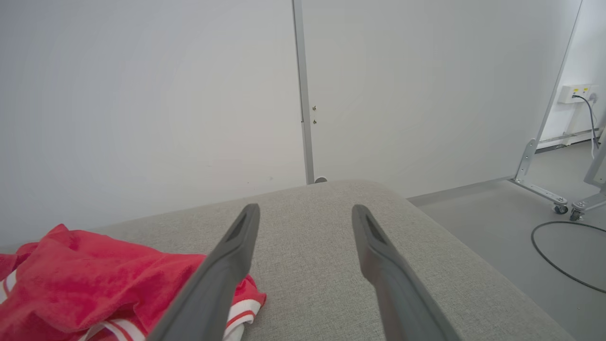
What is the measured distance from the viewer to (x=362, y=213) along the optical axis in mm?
98

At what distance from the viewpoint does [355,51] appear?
610mm

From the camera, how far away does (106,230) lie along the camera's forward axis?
16.05 inches

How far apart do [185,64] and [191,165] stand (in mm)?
232

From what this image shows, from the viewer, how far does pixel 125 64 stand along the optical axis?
46.4 cm

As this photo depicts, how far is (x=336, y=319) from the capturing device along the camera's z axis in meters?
0.237

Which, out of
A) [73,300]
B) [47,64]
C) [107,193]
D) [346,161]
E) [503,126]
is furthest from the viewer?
[503,126]

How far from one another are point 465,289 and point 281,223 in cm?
25.5

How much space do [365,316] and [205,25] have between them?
0.577 metres

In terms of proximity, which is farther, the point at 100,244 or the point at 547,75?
the point at 547,75

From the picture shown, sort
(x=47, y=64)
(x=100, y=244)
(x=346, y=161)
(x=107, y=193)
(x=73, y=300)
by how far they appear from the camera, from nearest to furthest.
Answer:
(x=73, y=300) < (x=100, y=244) < (x=47, y=64) < (x=107, y=193) < (x=346, y=161)

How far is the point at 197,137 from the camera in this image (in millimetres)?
562

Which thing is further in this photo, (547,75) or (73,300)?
(547,75)

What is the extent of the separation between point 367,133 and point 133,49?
0.613 metres

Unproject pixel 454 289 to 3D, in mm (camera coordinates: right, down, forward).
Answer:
(176, 137, 264)

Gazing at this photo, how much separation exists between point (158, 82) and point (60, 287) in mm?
420

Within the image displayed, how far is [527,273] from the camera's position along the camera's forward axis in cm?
69.6

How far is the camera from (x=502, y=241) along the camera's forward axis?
2.668 ft

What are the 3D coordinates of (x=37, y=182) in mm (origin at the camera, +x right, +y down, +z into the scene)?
(-581, 26, 489)

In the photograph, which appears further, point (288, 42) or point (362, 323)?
point (288, 42)

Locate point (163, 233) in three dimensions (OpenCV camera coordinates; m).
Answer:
(-0.225, 0.103, 0.378)

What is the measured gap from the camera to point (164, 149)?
550mm

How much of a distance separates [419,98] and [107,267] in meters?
0.817
